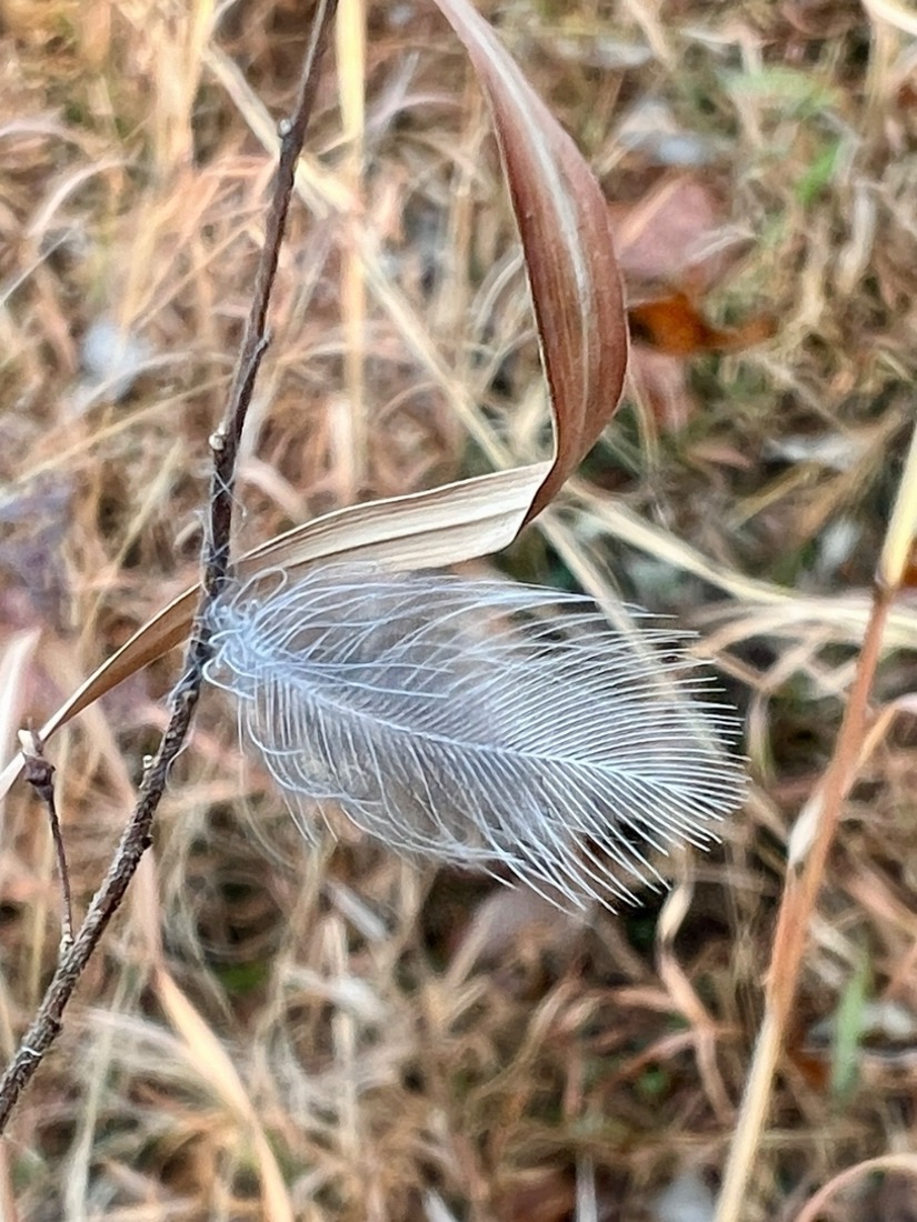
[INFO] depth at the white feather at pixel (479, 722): 0.166 meters
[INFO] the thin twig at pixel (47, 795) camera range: 0.161 meters
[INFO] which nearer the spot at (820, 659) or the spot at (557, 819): the spot at (557, 819)
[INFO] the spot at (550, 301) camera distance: 0.150 meters
